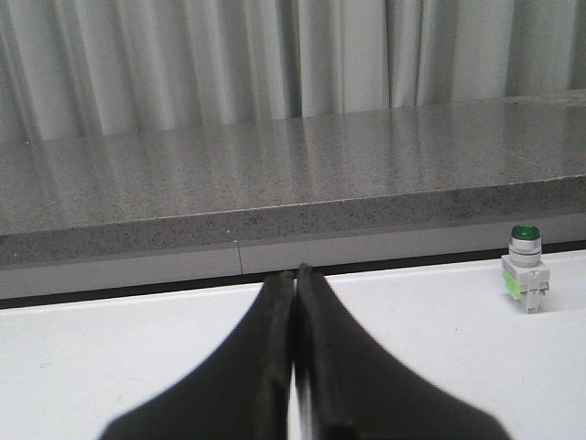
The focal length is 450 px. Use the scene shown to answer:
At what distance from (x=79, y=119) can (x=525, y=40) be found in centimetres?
113.3

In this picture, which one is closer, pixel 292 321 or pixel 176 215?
pixel 292 321

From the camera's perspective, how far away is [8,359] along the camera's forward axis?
0.45 metres

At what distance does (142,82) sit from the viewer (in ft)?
3.58

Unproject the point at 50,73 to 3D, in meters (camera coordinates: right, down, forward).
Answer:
(-0.574, -0.297, 1.071)

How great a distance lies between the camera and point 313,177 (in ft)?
1.99

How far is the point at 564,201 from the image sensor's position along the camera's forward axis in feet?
1.69

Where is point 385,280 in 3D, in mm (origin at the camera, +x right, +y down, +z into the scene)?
(105, 94, 519)

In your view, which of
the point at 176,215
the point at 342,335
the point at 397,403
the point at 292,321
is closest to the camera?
the point at 397,403

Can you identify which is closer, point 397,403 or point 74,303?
point 397,403

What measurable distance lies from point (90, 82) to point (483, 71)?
3.157 ft

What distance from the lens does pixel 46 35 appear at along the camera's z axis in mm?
1043

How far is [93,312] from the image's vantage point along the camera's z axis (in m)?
0.52

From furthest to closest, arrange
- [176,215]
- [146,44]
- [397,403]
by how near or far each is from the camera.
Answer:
1. [146,44]
2. [176,215]
3. [397,403]

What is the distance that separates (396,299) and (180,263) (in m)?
0.25

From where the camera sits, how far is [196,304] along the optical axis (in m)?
0.51

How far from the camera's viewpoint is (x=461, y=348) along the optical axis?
0.40 m

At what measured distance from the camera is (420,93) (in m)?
1.11

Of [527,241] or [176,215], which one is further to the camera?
[176,215]

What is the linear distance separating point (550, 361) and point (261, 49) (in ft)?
2.96

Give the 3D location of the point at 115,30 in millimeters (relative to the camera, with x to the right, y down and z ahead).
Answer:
(-416, -394, 1058)

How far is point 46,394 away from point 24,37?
0.91 metres

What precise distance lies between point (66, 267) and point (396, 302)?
381mm
